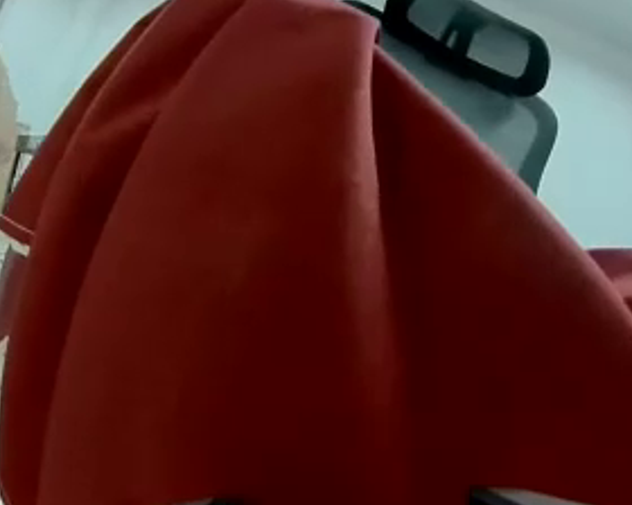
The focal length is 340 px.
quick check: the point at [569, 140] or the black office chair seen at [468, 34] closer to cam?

Should be the black office chair seen at [468, 34].

